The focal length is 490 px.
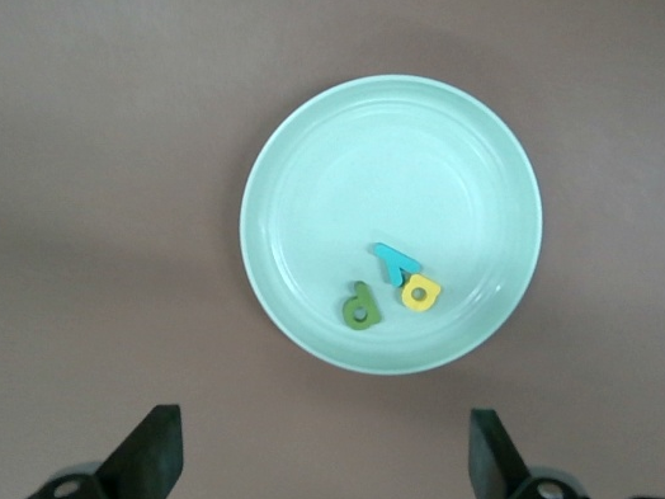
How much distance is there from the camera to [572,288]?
1.168 feet

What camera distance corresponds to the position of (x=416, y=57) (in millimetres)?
323

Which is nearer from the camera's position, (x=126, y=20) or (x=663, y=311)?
(x=126, y=20)

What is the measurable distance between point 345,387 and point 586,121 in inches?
10.25

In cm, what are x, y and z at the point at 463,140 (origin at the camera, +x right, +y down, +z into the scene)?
(8.8, -7.3, 32.3)

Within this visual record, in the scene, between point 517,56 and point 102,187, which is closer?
point 517,56

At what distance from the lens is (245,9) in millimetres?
318

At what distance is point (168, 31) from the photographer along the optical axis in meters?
0.321

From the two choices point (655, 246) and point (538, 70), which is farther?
point (655, 246)

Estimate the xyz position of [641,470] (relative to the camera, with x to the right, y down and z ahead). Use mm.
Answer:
(253, 181, 387)

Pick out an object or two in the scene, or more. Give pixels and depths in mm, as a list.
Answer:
- green plate (335, 139): 326 mm

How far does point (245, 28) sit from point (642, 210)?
0.307 meters

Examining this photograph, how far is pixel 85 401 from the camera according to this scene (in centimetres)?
37.7

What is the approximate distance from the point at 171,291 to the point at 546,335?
279 millimetres

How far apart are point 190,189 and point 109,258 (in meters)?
0.076

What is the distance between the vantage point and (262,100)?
0.330 meters

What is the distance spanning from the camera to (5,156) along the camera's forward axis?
339 mm

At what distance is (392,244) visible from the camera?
343 millimetres
